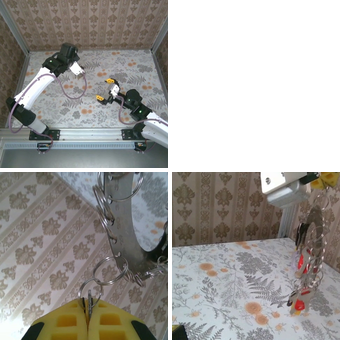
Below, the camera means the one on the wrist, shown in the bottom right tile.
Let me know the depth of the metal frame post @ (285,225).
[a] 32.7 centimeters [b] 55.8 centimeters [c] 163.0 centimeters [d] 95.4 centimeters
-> [d] 95.4 centimeters
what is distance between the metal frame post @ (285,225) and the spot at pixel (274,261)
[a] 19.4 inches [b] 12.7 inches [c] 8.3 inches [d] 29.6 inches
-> [b] 12.7 inches
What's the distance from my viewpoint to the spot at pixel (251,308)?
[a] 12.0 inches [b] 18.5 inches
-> [b] 18.5 inches
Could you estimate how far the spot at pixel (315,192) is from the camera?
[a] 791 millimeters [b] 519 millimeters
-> [a] 791 millimeters
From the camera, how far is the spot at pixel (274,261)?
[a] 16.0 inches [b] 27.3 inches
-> [b] 27.3 inches
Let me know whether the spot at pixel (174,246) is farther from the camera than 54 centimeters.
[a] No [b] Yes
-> [b] Yes
